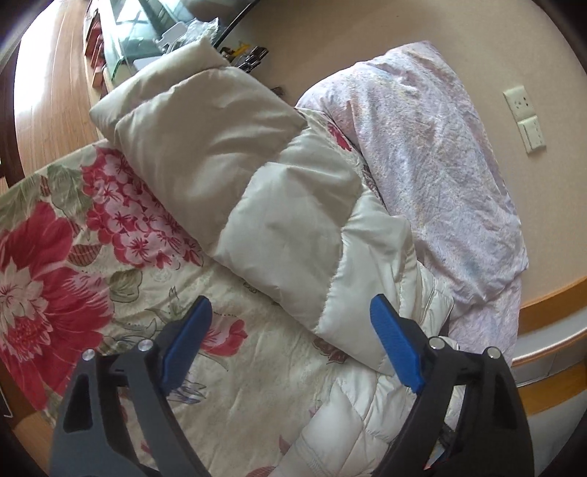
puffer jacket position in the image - (256,191)
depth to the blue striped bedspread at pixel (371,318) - Not in frame.
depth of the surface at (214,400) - 11cm.
